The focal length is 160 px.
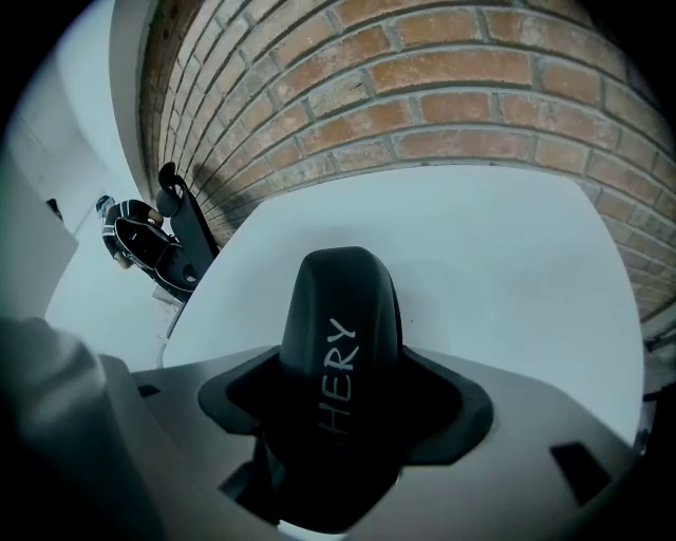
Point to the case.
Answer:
(340, 350)

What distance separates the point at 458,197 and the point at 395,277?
0.151 meters

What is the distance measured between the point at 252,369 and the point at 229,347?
0.165 m

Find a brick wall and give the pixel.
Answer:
(444, 86)

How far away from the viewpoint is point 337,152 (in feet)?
0.939

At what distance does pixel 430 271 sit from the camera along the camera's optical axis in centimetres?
13.8

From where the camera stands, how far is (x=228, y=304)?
24.8cm

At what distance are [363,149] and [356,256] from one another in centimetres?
27.1

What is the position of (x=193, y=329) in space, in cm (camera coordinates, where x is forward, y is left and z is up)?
(26.6, 31.3, -12.7)

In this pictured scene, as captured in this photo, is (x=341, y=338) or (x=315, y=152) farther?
(x=315, y=152)

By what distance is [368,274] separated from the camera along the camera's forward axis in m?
0.101

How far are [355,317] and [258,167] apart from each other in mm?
511

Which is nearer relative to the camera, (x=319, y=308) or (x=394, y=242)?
(x=319, y=308)

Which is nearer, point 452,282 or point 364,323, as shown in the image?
point 364,323

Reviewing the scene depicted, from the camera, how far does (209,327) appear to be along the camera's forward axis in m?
0.240

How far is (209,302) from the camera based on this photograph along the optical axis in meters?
0.289

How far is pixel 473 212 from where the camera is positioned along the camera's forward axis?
15.1cm

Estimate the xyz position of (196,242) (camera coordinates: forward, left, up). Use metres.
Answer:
(0.520, 0.572, 0.114)

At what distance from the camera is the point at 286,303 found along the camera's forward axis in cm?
19.0
